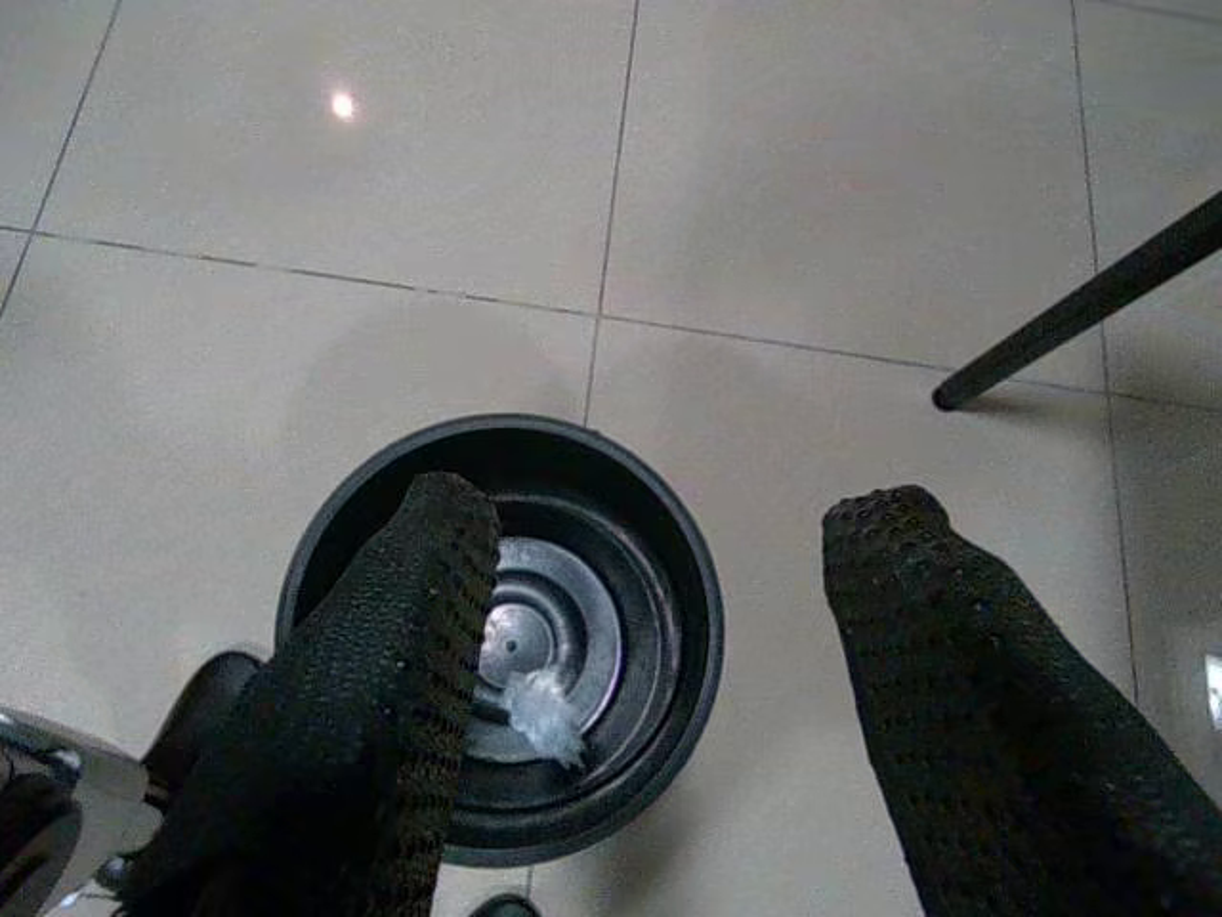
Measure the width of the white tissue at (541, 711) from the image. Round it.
around 5 centimeters
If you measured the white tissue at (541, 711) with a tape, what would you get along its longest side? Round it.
around 7 centimeters
